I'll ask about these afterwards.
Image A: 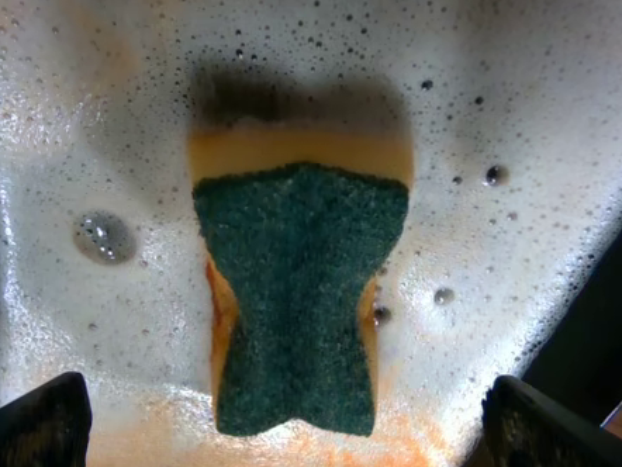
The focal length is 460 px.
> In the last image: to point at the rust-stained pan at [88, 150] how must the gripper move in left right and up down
left: 5.1 centimeters; up: 4.0 centimeters
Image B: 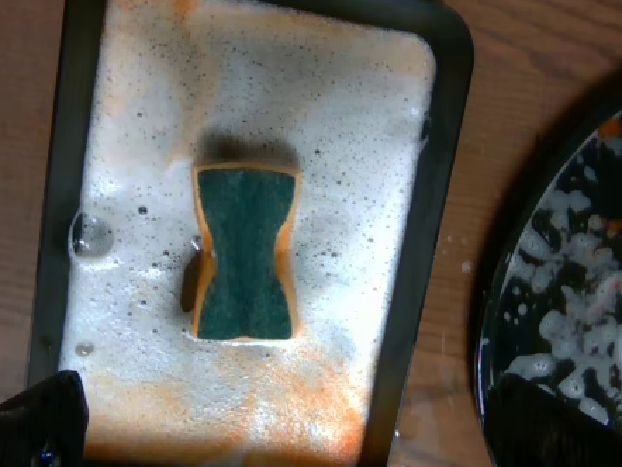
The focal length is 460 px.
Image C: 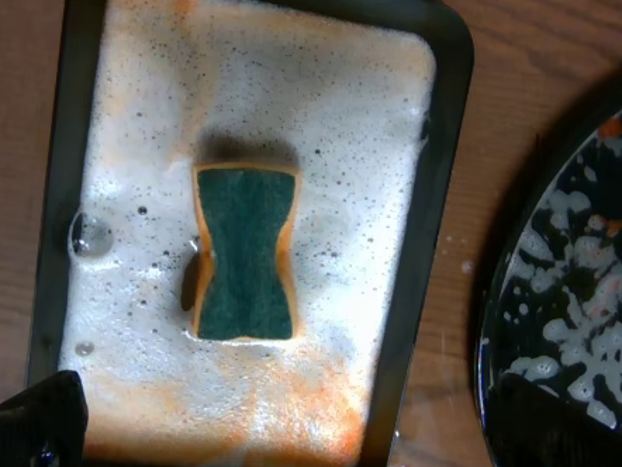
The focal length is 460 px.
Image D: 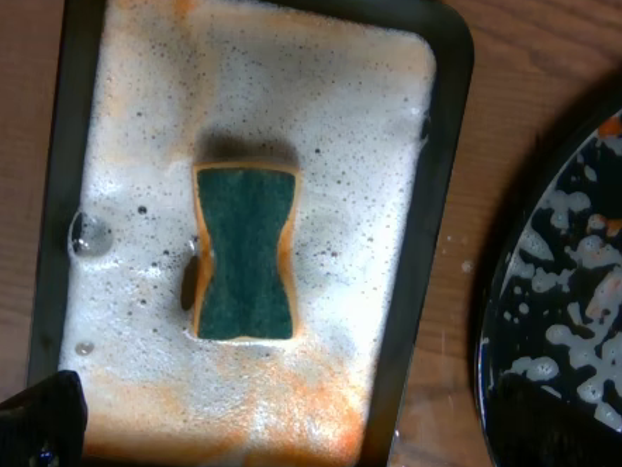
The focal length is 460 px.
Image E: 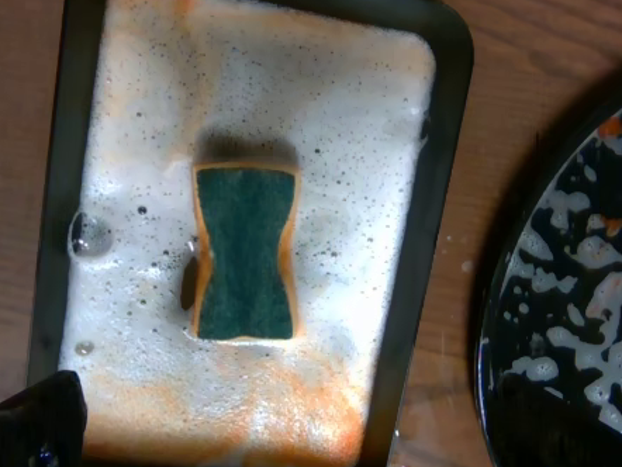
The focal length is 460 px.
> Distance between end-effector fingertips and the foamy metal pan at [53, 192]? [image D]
19.4 centimeters
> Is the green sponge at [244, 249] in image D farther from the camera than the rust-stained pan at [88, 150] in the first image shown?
yes
